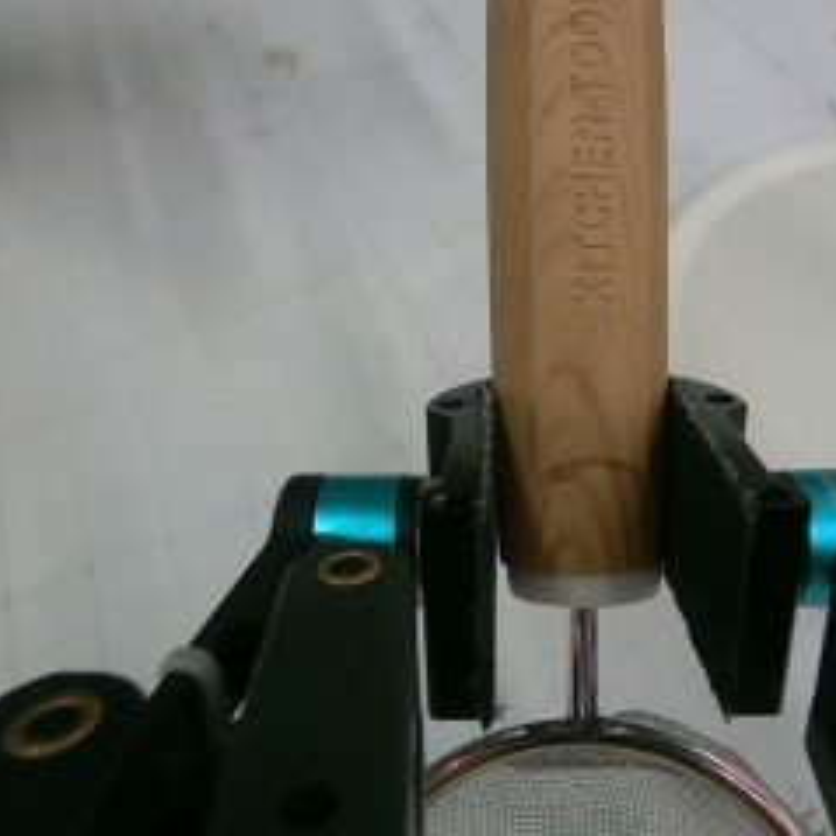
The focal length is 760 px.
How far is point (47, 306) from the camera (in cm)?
27.9
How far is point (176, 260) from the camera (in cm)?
29.0
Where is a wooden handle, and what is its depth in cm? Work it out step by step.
Pixel: (575, 43)
Endpoints: (491, 303), (662, 300)
Size in pixels = sqrt((662 - 491)^2 + (303 - 300)^2) = 171 px
True size ≈ 2.2 cm
Depth = focal length * true size / size in pixels = 760 * 2.2 / 171 = 9.8 cm
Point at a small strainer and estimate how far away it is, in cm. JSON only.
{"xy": [589, 774], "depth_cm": 9.0}
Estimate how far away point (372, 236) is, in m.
0.294
